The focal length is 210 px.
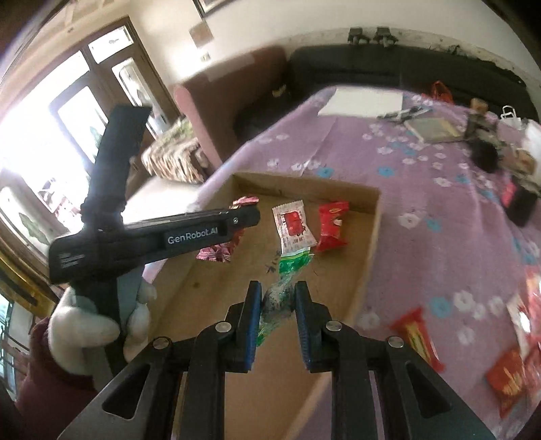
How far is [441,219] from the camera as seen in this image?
0.615 feet

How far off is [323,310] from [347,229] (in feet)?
0.478

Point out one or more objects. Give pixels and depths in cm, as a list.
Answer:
- white packet (294, 227): 22.9 cm

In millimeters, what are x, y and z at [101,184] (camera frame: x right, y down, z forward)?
(-98, -27, 84)

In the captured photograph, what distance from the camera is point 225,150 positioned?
4.325ft

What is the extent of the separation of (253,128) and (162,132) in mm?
2293

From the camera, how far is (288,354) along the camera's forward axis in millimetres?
162

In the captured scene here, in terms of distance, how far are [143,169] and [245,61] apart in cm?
216.6

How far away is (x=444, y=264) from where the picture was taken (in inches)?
6.32

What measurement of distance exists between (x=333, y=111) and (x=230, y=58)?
3.943ft

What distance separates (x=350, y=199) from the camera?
0.733ft

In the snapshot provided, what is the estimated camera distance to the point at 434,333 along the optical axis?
130mm

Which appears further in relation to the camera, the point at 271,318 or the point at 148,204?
the point at 148,204

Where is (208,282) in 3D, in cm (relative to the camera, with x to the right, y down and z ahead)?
(-7.9, 5.9, 23.1)

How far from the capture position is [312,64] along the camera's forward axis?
1.095 meters

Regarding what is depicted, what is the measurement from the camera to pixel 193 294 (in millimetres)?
227

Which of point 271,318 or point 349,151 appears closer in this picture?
point 271,318

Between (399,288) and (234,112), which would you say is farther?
(234,112)
